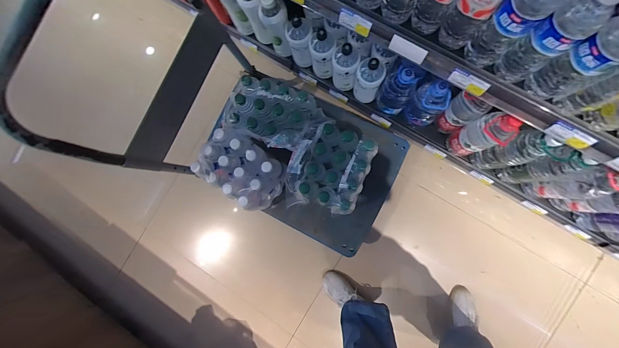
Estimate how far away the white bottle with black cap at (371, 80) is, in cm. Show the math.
Edges: (378, 58), (357, 100)
Physical size ≈ 14.7 cm
Size in pixels = √((378 - 357)² + (100 - 58)²) = 47 px
Focal length ≈ 270 px
Depth = focal length · physical size / size in pixels = 270 · 14.7 / 47 = 84.4 cm
